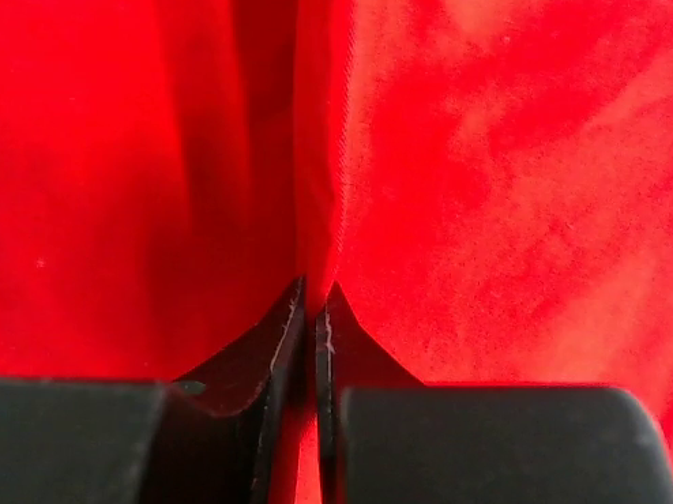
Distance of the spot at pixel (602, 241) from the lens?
It's roughly 17.6 cm from the lens.
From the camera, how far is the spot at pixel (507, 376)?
About 18.2 cm from the camera.
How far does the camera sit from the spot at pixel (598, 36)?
I'd say 15.1 cm.
